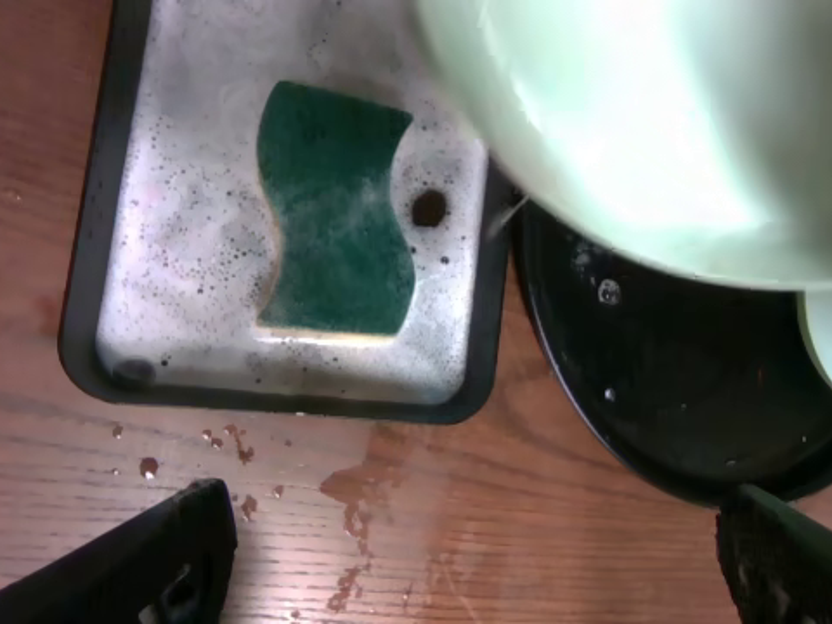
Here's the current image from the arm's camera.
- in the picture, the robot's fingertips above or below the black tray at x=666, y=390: Below.
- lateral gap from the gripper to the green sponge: 7.2 centimetres to the left.
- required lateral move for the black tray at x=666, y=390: Right.
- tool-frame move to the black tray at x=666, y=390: 12.2 centimetres to the right; 13.3 centimetres down; 23.3 centimetres forward.
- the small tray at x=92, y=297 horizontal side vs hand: Left.
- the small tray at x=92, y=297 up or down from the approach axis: Down.
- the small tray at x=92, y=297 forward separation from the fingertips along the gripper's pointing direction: 15.3 centimetres.
